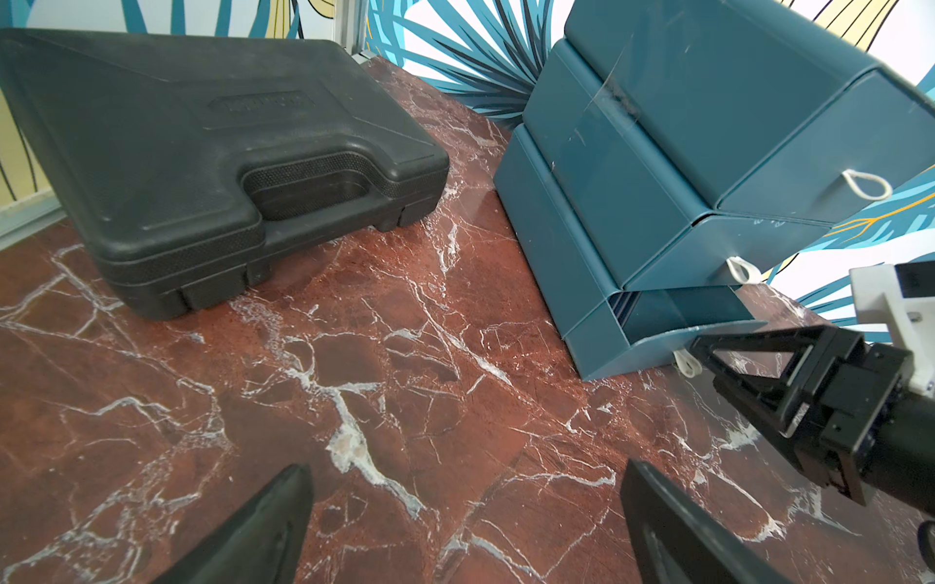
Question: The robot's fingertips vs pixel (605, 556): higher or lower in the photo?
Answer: higher

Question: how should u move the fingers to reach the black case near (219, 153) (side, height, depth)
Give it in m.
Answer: left: 0.148 / up: 0.068 / forward: 0.148

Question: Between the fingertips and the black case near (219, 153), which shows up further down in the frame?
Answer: the fingertips

